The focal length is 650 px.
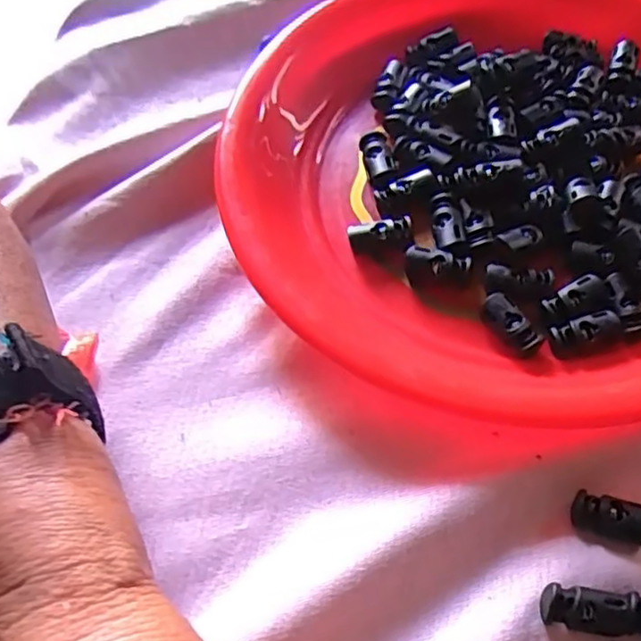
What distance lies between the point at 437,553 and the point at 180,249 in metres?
0.170

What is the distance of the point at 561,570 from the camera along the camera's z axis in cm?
20.0

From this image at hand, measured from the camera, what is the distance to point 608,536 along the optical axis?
0.203 meters

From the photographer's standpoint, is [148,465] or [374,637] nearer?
[374,637]

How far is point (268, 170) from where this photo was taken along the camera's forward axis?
0.965 ft

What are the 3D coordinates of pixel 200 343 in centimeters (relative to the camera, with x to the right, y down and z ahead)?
(-4.6, 1.0, 27.0)

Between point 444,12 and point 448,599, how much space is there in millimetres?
288

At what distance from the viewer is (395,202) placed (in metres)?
0.285

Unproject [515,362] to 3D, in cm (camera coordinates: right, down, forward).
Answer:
(7.6, 1.7, 24.4)

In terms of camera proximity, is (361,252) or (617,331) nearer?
(617,331)

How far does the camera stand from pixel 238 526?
226mm

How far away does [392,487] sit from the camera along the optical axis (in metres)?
0.224

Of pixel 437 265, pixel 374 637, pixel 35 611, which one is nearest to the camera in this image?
pixel 35 611

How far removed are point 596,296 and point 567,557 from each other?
104 millimetres

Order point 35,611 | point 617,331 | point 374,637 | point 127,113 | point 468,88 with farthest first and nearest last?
point 127,113, point 468,88, point 617,331, point 374,637, point 35,611

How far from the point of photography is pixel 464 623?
0.198 metres

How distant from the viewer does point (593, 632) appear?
7.43 inches

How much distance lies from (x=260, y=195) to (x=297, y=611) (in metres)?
0.165

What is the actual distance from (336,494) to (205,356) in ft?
0.255

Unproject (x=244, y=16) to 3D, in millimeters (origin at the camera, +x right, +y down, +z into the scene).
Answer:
(-36, -155, 360)

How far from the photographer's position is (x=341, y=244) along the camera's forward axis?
0.286 metres

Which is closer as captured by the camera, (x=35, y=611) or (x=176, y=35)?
(x=35, y=611)

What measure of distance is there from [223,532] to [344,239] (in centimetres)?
13.2
